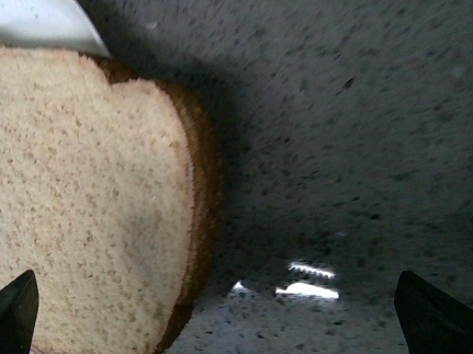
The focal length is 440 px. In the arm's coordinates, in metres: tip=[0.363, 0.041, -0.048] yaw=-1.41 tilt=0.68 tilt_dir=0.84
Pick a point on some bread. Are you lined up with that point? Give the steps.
Bread: at (77, 168)
Where the gripper would land if lowered vertically: (265, 251)
Error right in the picture ≈ -0.052 m
Error up in the picture ≈ 0.027 m
Picture right, in the arm's axes = (cos(yaw), sin(yaw)) = (cos(-1.41), sin(-1.41)) = (0.160, -0.987)
Picture up, in the arm's axes = (-sin(yaw), cos(yaw)) = (0.987, 0.160)
Move = error right × picture right + error up × picture up = -0.052 × (0.160, -0.987) + 0.027 × (0.987, 0.160) = (0.018, 0.056) m
New position = tip + move = (0.363, 0.041) + (0.018, 0.056) = (0.381, 0.097) m
Distance to move = √(0.018² + 0.056²) = 0.059 m
Lined up (within 0.02 m)? 0.059 ≥ 0.02, so no
